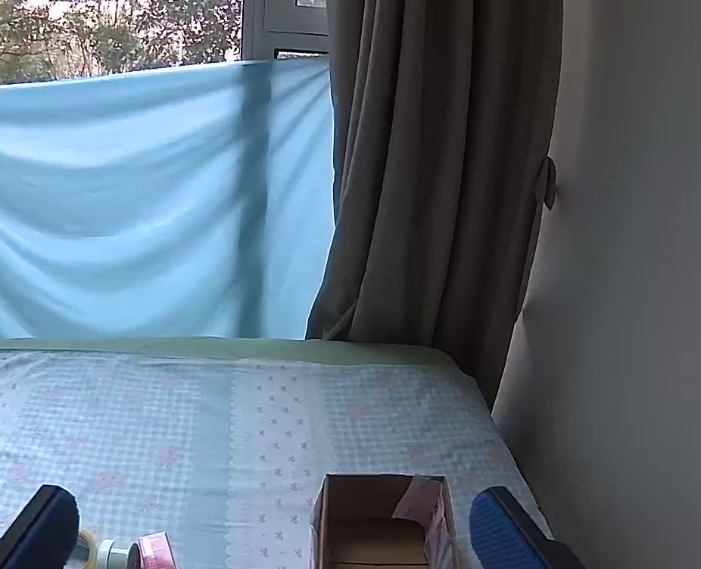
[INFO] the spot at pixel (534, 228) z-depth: 98 cm
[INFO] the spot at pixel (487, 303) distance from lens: 108 cm
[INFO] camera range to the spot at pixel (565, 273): 92 cm
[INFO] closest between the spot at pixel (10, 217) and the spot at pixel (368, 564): the spot at pixel (368, 564)
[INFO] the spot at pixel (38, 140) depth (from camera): 94 cm
